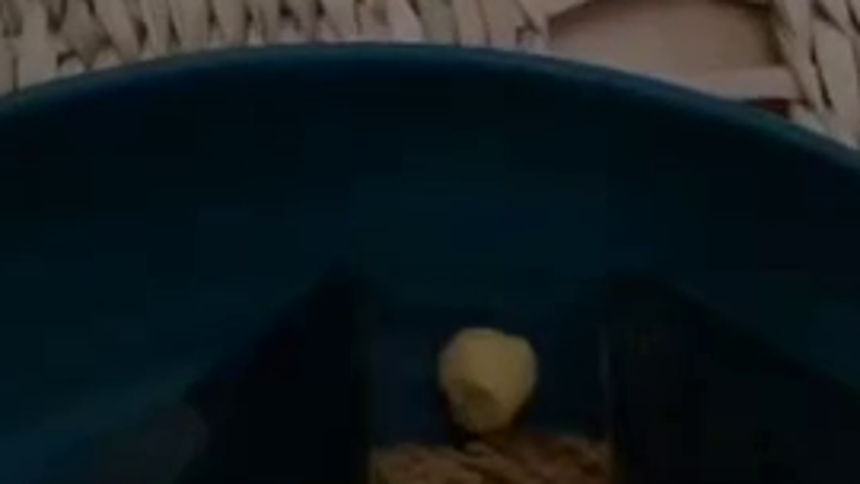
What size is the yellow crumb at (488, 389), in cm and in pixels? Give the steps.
Actual span ≈ 1.0 cm
Opposite edges: (488, 329), (488, 434)
Apparent span = 434 - 329 = 105 px
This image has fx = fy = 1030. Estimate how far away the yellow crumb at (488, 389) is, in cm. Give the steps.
Distance from the camera = focal length · actual span / apparent span = 1030 · 1.0 / 105 = 9.8 cm
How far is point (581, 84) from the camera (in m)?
0.093
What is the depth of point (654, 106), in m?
0.093
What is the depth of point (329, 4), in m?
0.128
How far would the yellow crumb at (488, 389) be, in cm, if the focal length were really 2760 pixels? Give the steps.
Distance from the camera = focal length · actual span / apparent span = 2760 · 1.0 / 105 = 26.3 cm
